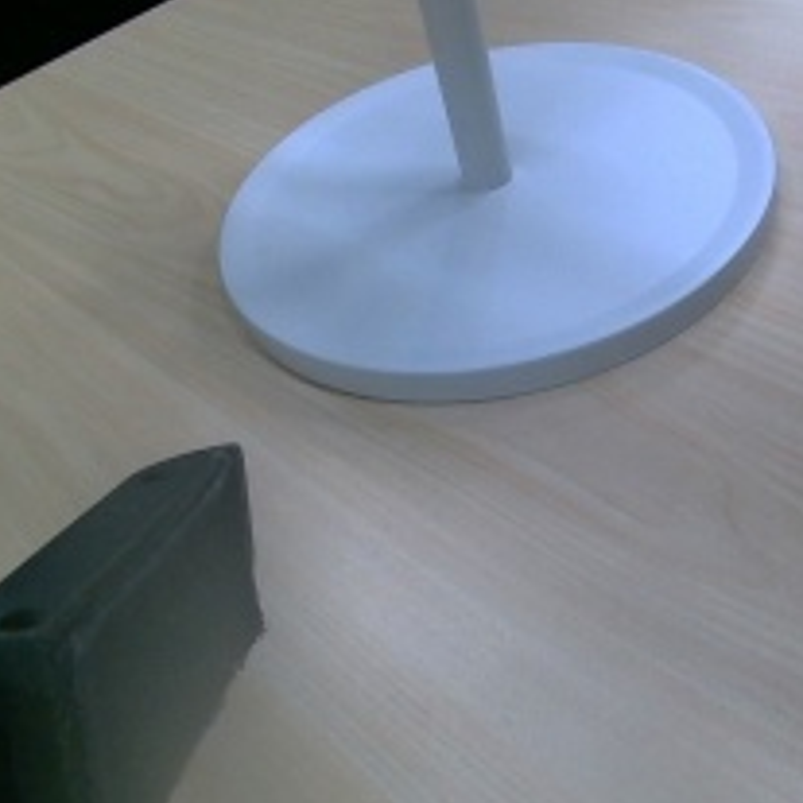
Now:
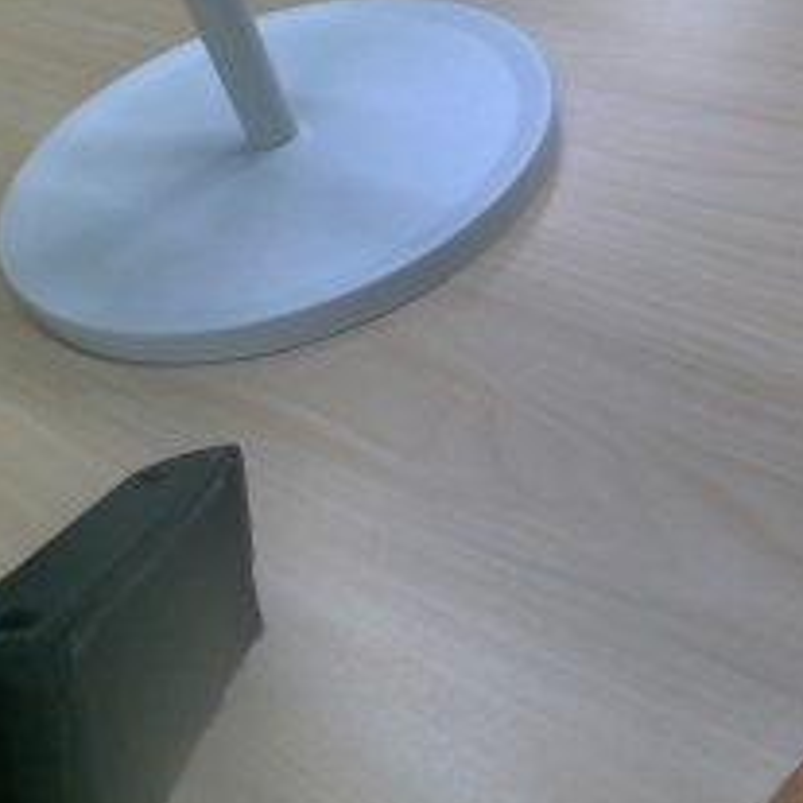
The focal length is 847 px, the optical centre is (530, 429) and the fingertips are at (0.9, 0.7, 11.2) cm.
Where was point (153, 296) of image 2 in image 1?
[375, 331]
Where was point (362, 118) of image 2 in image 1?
[579, 166]
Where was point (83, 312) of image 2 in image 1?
[305, 340]
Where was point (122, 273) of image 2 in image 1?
[343, 304]
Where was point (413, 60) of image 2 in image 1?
[627, 111]
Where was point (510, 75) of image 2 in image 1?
[729, 138]
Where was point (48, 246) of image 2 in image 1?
[268, 269]
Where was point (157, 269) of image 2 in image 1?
[379, 304]
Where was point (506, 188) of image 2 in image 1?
[734, 253]
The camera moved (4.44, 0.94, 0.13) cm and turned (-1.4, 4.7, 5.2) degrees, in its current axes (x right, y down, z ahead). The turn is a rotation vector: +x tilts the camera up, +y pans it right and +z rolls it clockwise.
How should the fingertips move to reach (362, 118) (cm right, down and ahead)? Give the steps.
Match in image 1: (579, 166)
Lens distortion: small
Corrected for the turn = (579, 166) rotated by (1.4, -4.7, -5.2) degrees = (485, 143)
Shift in x = 485 − 362 = 123 px
Pixels from centre = 485 − 530 = -45 px
Depth = (focal length × move right − pixels from centre × move ahead) / shift = (847 × 4.44 − (-45) × 0.13) / 123 = (3760.68 − (-5.85)) / 123 = 3766.53 / 123 = 30.6 cm
Right of the camera = (x − centre x) × depth / focal length = (362 − 530) × 30.6 / 847 = -6.1 cm
Down from the camera = (y − centre y) × depth / focal length = (118 − 429) × 30.6 / 847 = -11.2 cm
From the fingertips = (right, down, depth) − fingertips = (-6.1, -11.2, 30.6) − (0.9, 0.7, 11.2) = (-7.0, -11.9, 19.4) cm
Would closing now pinch that exact spot? no
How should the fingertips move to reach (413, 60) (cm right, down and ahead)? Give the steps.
Match in image 1: (627, 111)
Lens distortion: small
Corrected for the turn = (627, 111) rotated by (1.4, -4.7, -5.2) degrees = (528, 84)
Shift in x = 528 − 413 = 115 px
Pixels from centre = 528 − 530 = -2 px
Depth = (focal length × move right − pixels from centre × move ahead) / shift = (847 × 4.44 − (-2) × 0.13) / 115 = (3760.68 − (-0.26)) / 115 = 3760.94 / 115 = 32.7 cm
Right of the camera ≈ -4.5 cm
Down from the camera ≈ -14.4 cm
From the fingertips = (right, down, depth) − fingertips = (-4.5, -14.4, 32.7) − (0.9, 0.7, 11.2) = (-5.4, -15.1, 21.5) cm
Would closing now pinch that exact spot? no
